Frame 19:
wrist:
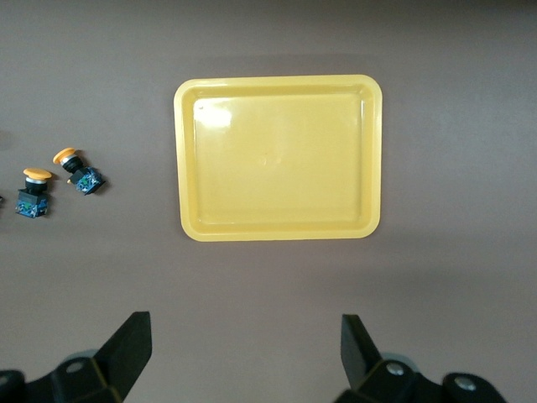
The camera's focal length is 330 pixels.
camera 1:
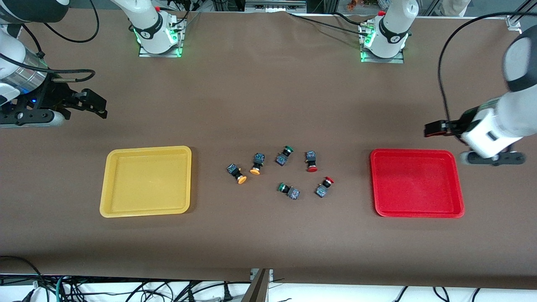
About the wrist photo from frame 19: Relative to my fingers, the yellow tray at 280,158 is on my right.
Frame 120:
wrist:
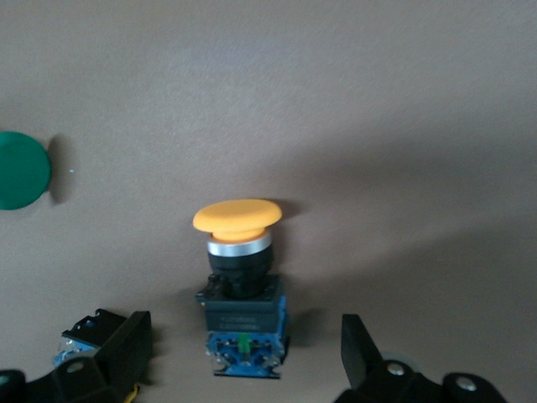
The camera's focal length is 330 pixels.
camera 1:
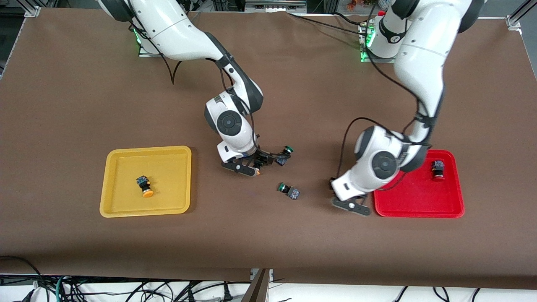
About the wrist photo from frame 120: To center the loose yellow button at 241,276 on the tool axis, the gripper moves 2 millimeters to the left and 31 millimeters up.
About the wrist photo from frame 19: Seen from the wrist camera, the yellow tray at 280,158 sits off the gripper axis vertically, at 90 millimeters up.
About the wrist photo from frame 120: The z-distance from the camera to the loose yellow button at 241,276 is 139 millimeters.
